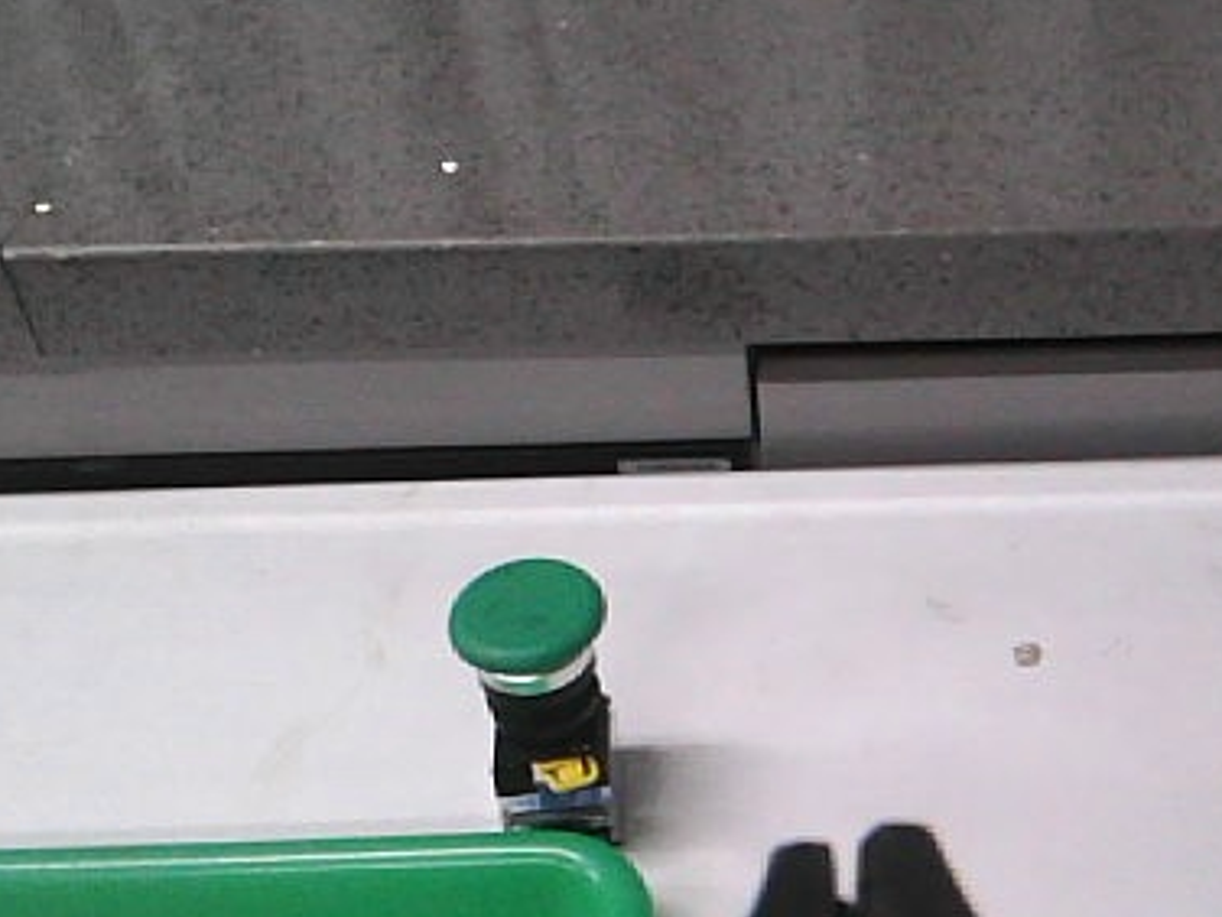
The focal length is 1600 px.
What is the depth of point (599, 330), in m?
0.514
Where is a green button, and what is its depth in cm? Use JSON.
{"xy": [528, 619], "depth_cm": 39.2}
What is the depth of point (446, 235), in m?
0.496
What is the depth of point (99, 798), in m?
0.455
